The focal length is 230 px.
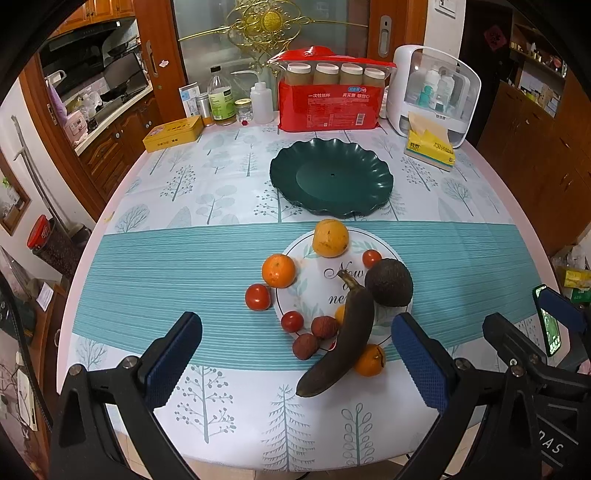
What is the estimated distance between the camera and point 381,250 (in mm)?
341

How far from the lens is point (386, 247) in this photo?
34.5 cm

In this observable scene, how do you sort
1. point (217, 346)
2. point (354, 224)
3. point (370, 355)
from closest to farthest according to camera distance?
point (370, 355)
point (217, 346)
point (354, 224)

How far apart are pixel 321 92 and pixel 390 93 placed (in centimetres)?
25.2

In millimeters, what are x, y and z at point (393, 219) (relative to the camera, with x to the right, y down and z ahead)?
(177, -54, 376)

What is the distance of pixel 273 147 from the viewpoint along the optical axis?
0.514 metres

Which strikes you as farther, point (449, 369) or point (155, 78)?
point (155, 78)

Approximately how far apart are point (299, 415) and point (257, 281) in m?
0.190

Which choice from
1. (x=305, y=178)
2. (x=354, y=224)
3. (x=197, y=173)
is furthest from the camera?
(x=197, y=173)

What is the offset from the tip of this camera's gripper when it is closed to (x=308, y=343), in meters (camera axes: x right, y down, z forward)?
(0.017, 0.071, 0.111)

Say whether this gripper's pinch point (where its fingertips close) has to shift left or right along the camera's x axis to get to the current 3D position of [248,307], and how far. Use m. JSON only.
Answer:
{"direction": "left", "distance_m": 0.058}

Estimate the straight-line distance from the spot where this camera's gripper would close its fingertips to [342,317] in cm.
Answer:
15.0

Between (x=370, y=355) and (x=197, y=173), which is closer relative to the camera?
(x=370, y=355)

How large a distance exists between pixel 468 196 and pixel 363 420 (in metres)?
0.519

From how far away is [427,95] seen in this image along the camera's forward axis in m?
0.482

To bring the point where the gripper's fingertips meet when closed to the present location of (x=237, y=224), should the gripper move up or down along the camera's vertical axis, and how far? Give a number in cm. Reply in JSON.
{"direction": "up", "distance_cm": 7.9}

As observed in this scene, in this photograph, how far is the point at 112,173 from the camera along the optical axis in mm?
1101

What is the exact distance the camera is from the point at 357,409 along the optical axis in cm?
21.6

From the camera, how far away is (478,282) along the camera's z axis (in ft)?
0.981

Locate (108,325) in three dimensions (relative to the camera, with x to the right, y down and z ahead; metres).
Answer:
(-0.310, 0.126, 0.270)

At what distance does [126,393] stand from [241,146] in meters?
0.578

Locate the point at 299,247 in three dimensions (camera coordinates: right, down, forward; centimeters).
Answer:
(0.8, -0.4, 34.8)

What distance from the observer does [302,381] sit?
222mm

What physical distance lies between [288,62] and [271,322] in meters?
0.536

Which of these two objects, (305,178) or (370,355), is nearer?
(370,355)

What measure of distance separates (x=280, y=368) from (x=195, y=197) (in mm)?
356

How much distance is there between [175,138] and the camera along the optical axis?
0.546 m
